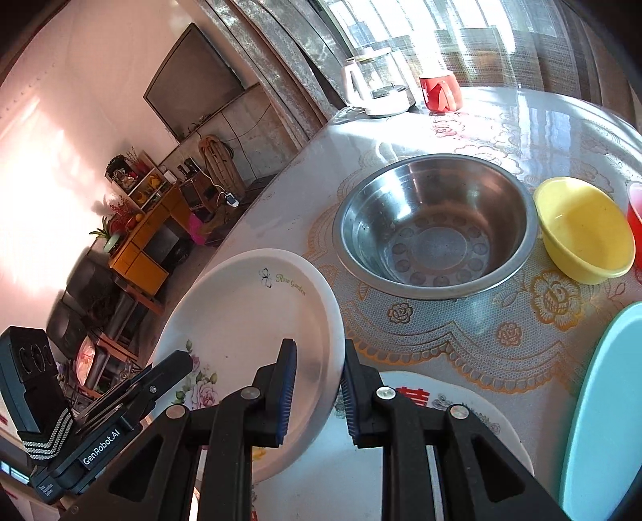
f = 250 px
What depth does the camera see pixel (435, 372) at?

15.2cm

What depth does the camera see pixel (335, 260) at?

26.8cm

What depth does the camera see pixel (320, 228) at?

31.6cm

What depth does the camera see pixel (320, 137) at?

55.8cm

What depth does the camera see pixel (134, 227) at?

210.4cm

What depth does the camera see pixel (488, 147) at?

26.0cm

